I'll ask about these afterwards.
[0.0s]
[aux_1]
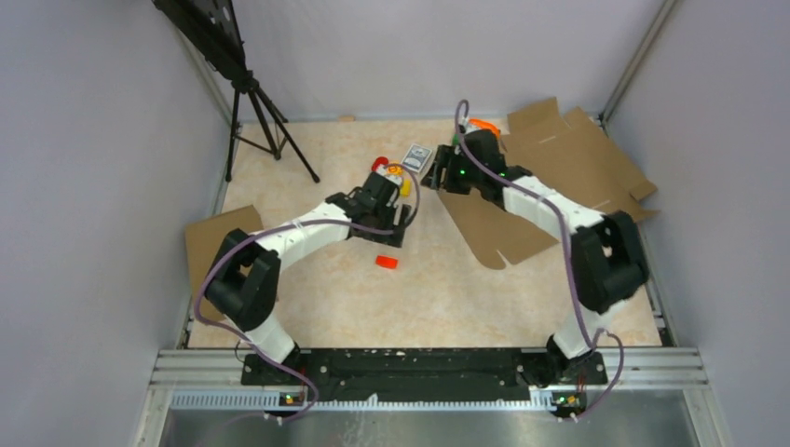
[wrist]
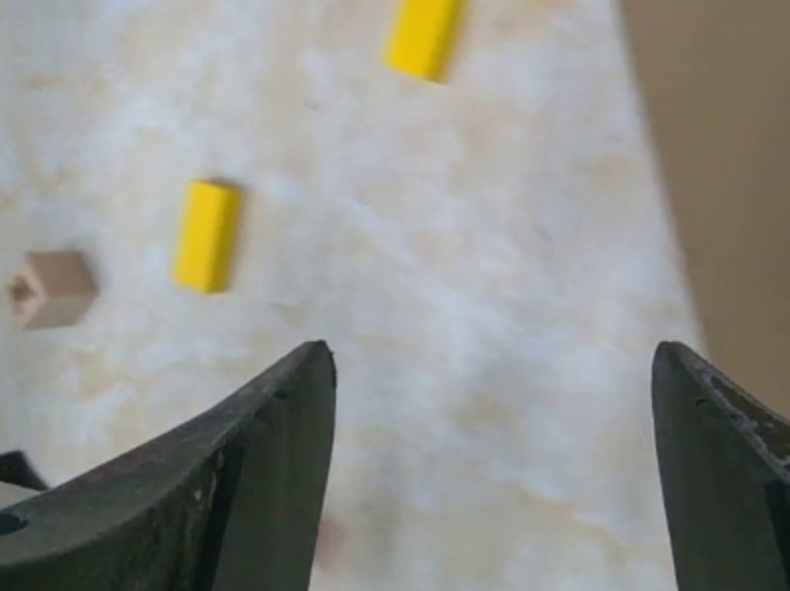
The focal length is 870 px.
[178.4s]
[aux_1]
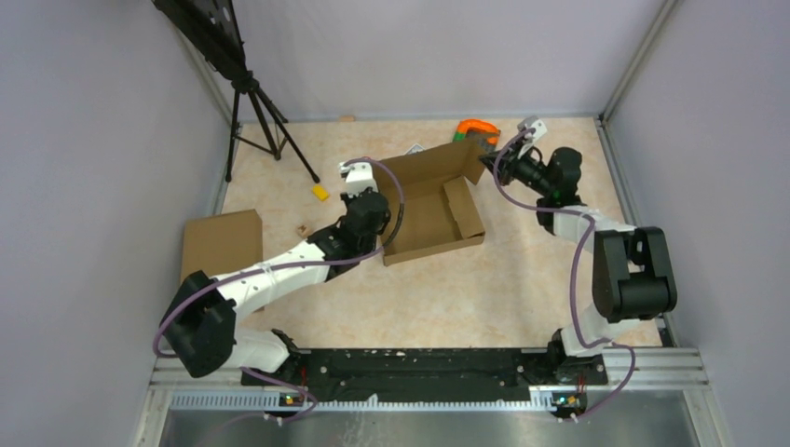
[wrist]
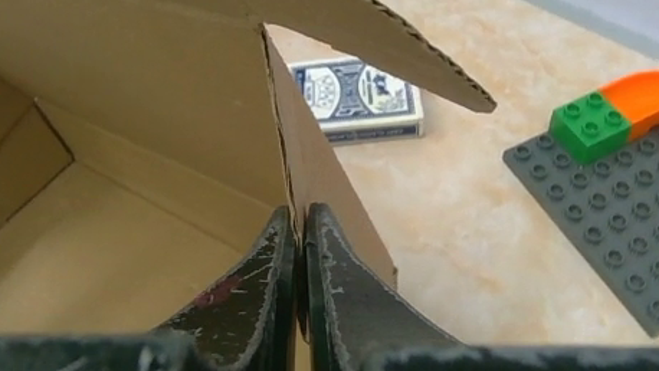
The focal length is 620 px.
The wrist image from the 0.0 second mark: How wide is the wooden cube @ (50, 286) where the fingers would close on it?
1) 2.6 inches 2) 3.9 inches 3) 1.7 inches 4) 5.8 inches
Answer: 3
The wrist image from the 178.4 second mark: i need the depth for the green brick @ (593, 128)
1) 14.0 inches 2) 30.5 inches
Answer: 1
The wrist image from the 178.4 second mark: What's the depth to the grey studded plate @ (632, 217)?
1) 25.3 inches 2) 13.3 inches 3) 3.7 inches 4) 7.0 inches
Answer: 2
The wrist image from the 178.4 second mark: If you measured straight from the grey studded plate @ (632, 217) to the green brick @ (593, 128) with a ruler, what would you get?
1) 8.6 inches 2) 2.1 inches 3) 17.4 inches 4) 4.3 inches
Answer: 2
